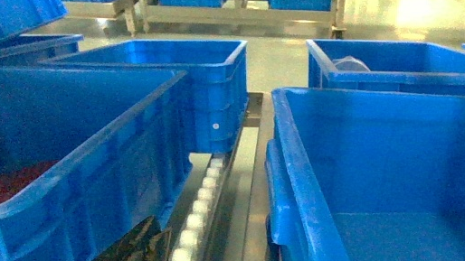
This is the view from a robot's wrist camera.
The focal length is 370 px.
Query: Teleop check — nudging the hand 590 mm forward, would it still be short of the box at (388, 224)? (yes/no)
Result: no
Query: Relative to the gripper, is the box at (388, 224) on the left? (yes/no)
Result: no
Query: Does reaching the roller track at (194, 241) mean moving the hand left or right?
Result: Should be left.
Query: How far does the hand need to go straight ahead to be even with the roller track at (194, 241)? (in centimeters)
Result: 26.4 cm ahead.
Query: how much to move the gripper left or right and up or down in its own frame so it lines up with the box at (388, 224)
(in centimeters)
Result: The in-plane displacement from the gripper axis to the box at (388, 224) amounts to 11.8 cm to the right and 24.1 cm down.
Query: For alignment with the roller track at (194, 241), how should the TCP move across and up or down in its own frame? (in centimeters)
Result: You'd move 12.5 cm to the left and 26.4 cm down.
